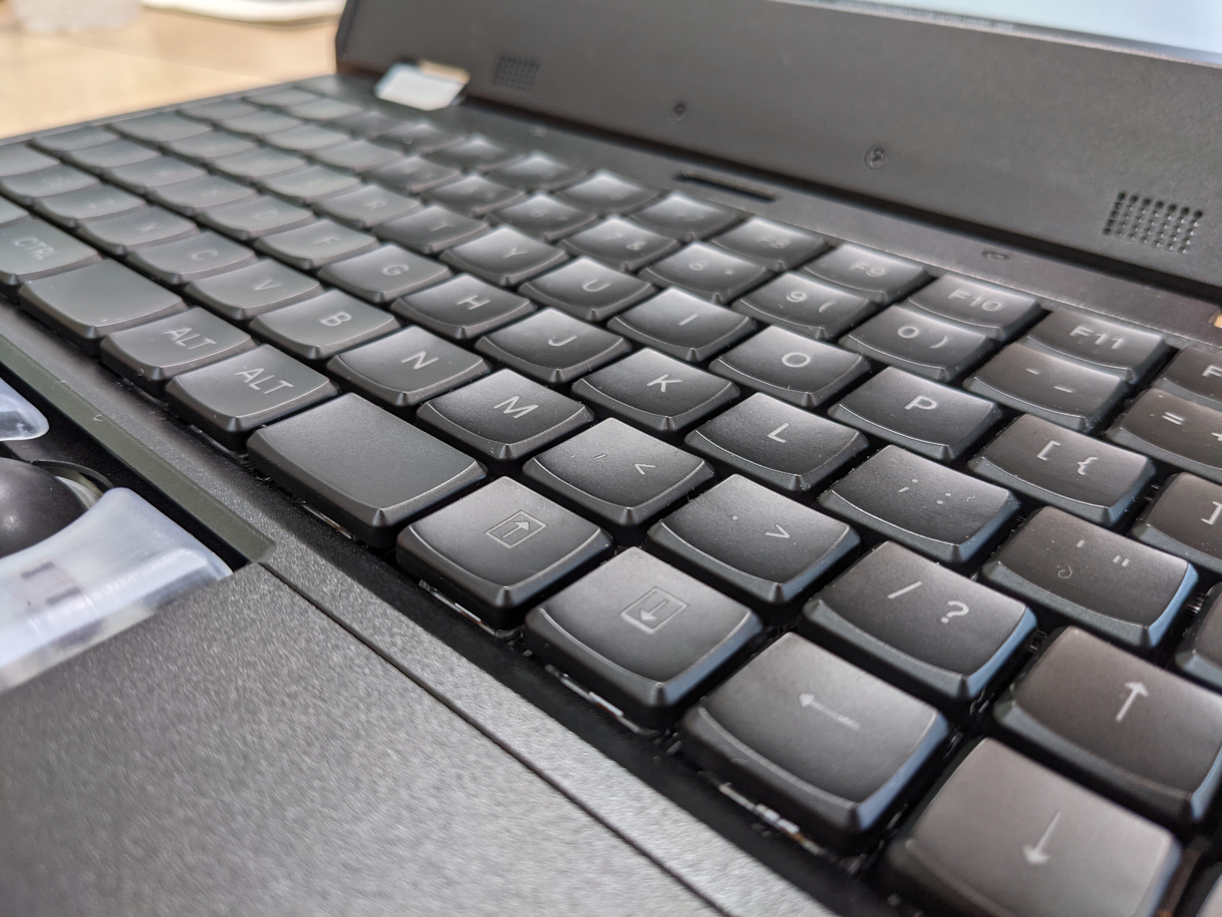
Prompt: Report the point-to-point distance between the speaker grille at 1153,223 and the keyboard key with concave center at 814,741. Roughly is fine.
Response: 11 cm.

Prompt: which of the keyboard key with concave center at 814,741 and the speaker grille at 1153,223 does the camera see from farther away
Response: The speaker grille.

